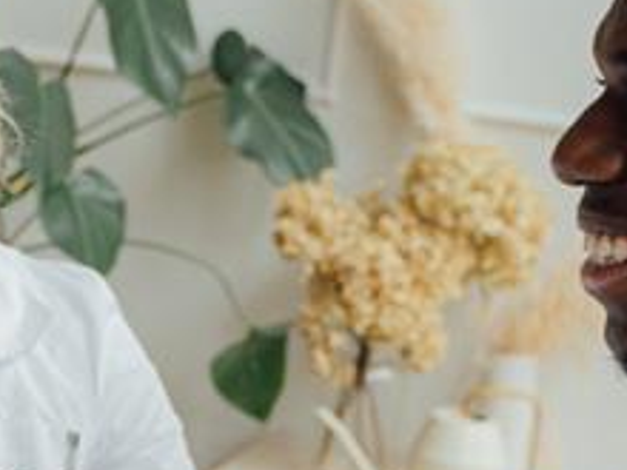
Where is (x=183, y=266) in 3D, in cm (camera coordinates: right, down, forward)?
(-16, 4, 275)

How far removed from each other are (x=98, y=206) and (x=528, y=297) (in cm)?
49

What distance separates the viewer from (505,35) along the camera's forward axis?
2.61 metres

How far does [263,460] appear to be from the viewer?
2.62 meters

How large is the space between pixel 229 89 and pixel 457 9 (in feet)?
0.91

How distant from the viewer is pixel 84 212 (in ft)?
8.28

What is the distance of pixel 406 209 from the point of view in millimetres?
2450

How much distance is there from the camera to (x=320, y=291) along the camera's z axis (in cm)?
248

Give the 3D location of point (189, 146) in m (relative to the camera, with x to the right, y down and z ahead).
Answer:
(-0.15, -0.10, 2.72)

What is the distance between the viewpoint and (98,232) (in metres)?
2.52

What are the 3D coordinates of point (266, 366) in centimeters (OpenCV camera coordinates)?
(-5, 15, 255)

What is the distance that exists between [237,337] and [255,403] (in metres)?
0.19

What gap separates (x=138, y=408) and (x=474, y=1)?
1.17 m

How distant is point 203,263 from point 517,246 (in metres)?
0.46

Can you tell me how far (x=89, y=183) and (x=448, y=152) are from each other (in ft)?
1.36

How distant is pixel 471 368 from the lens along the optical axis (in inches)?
105

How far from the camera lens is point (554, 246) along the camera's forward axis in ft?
8.59

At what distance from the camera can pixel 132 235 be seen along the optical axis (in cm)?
276
